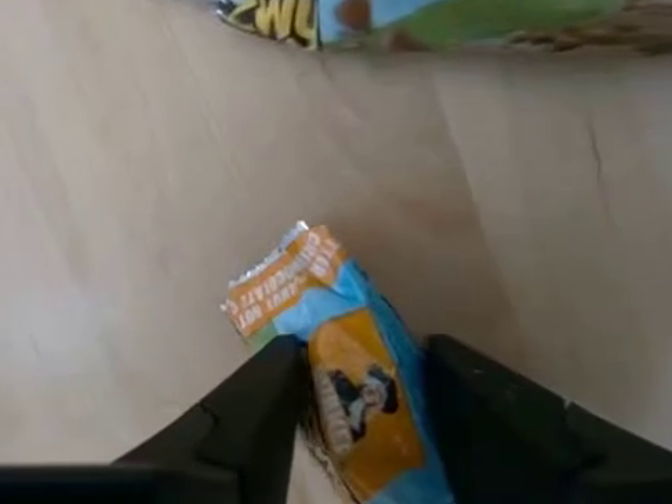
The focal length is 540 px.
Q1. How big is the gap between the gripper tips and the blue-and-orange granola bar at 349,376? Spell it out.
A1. twenty-one millimetres

